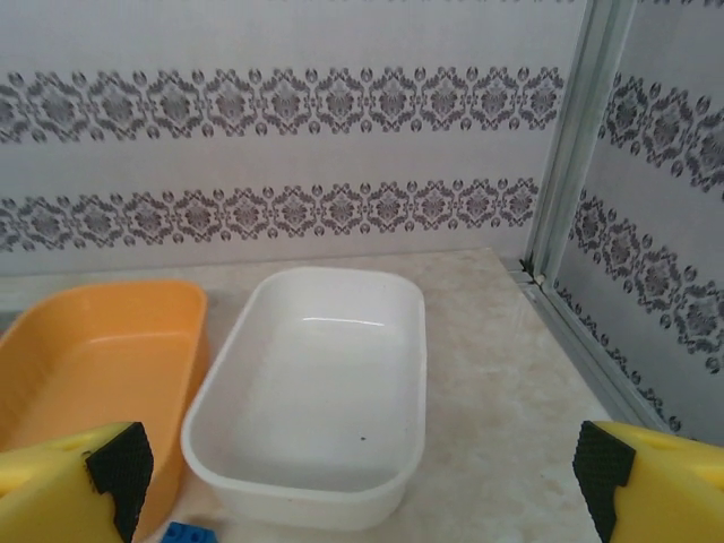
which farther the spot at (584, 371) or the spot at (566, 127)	the spot at (566, 127)
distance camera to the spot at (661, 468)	3 in
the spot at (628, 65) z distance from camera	18 in
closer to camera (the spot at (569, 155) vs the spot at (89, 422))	the spot at (89, 422)
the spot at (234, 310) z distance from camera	20 in
